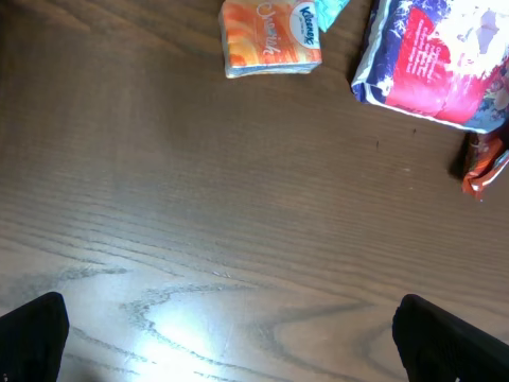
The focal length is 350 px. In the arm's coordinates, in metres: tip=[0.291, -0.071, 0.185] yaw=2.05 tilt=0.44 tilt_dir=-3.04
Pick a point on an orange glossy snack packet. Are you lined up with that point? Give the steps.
Orange glossy snack packet: pixel (269, 28)
Where the gripper would land: (186, 219)
Offset right in the image ≈ 0.058 m
Offset up in the image ≈ 0.147 m
Image right, in the arm's axes = (cos(yaw), sin(yaw)) = (cos(2.05), sin(2.05)) = (-0.461, 0.887)
Image up, in the arm's axes = (-sin(yaw), cos(yaw)) = (-0.887, -0.461)
Move = offset right × image right + offset up × image up = 0.058 × (-0.461, 0.887) + 0.147 × (-0.887, -0.461) = (-0.157, -0.016) m
Goal = tip + move = (0.291, -0.071) + (-0.157, -0.016) = (0.134, -0.087) m
Distance to move = √((-0.157)² + (-0.016)²) = 0.158 m
Lined up (within 0.02 m)? 0.158 ≥ 0.02, so no
